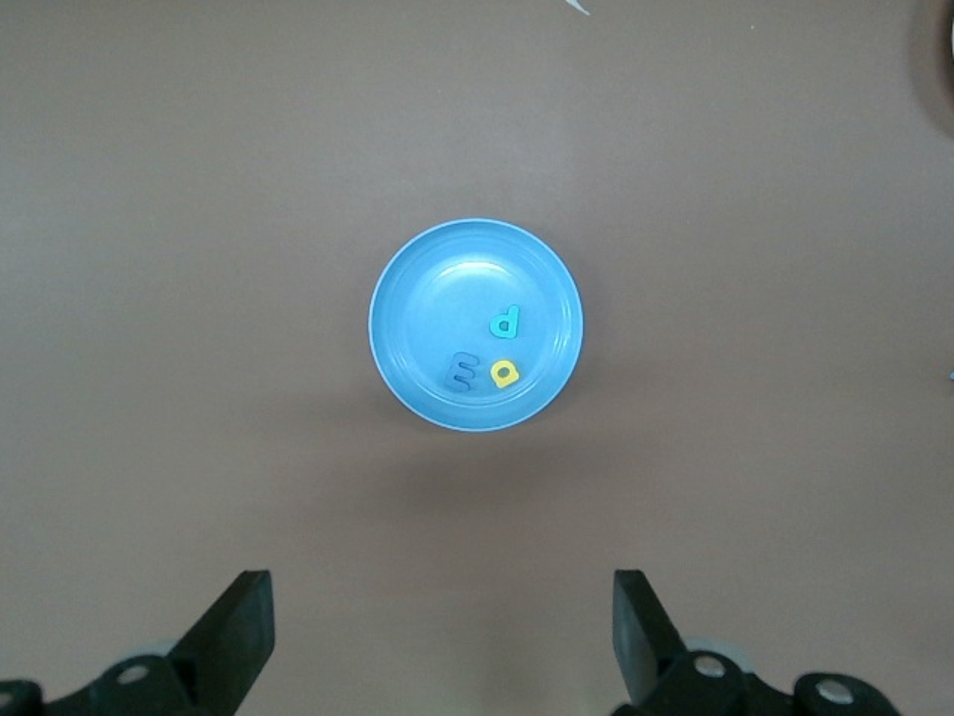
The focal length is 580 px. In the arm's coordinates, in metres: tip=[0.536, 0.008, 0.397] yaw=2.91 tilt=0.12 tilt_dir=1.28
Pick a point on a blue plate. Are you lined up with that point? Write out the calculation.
Blue plate: at (431, 299)
Spot straight below the gripper: (473, 343)
Gap right in the picture: about -0.040 m
Gap up in the picture: about 0.043 m
Picture right, in the arm's axes = (cos(yaw), sin(yaw)) = (cos(2.91), sin(2.91)) = (-0.973, 0.230)
Picture up, in the arm's axes = (-sin(yaw), cos(yaw)) = (-0.230, -0.973)
Move = gap right * picture right + gap up * picture up = -0.040 * (-0.973, 0.230) + 0.043 * (-0.230, -0.973) = (0.029, -0.051) m
New position = tip + move = (0.536, 0.008) + (0.029, -0.051) = (0.565, -0.043) m
Length of the move = sqrt(0.029^2 + (-0.051)^2) = 0.059 m
Lined up (within 0.02 m)? 0.059 >= 0.02, so no
